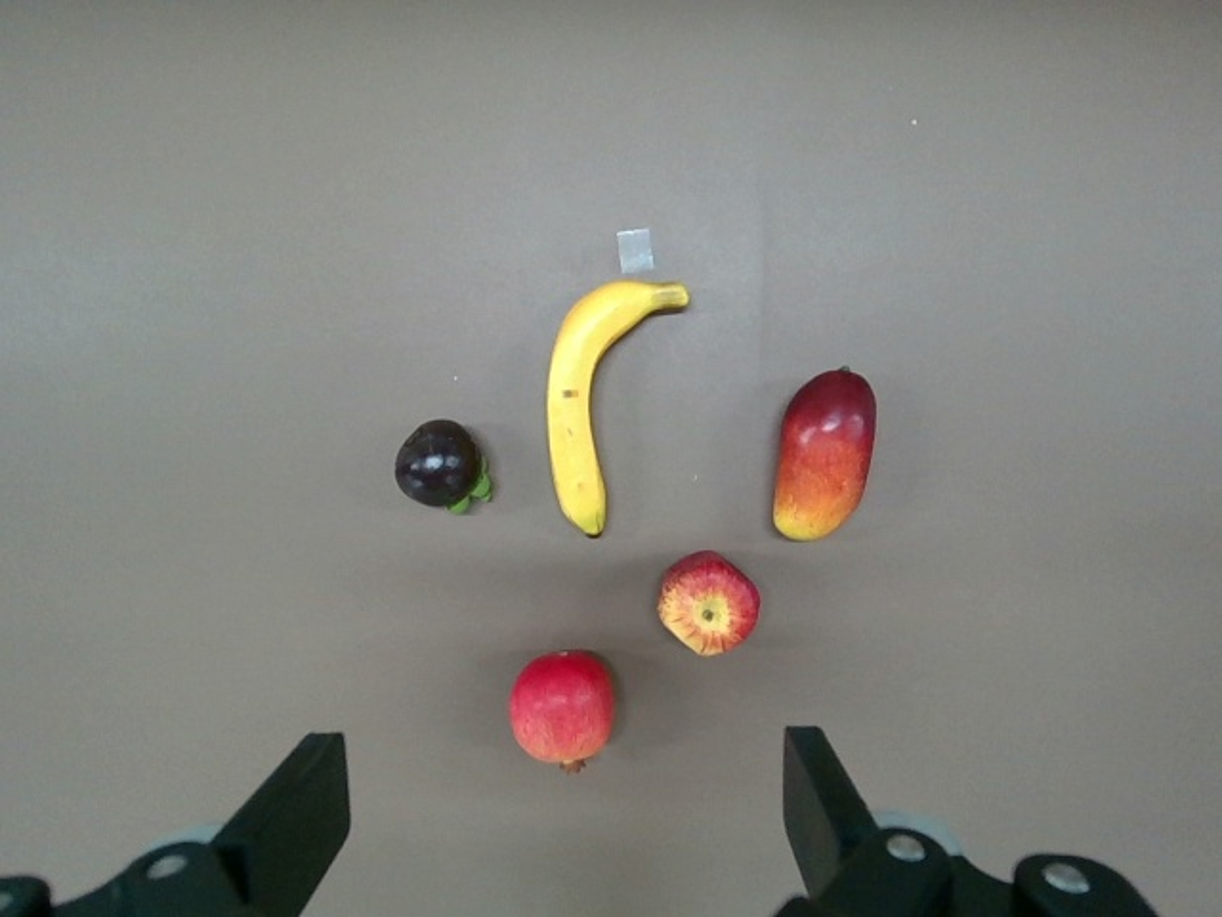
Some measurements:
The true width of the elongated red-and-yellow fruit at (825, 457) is sixty millimetres.
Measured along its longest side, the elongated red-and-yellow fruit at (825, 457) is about one hundred fifteen millimetres.
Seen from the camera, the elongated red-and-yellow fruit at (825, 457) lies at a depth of four hundred ninety-one millimetres.
